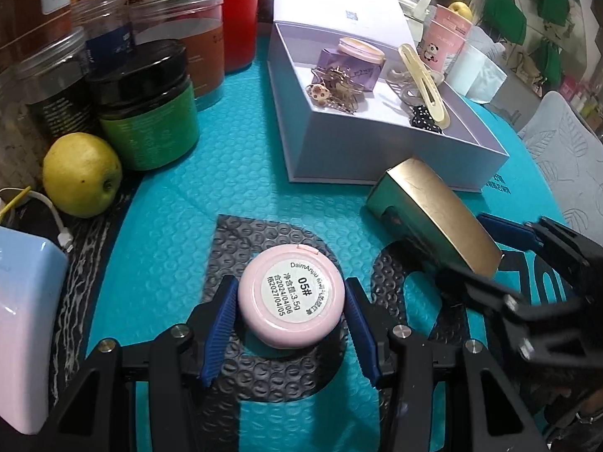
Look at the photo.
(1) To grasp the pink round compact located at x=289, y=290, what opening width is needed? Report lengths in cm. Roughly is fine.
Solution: 5 cm
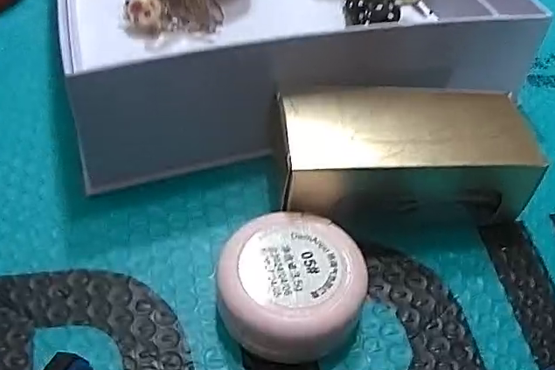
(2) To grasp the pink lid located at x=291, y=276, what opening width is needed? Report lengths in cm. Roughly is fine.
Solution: 5 cm
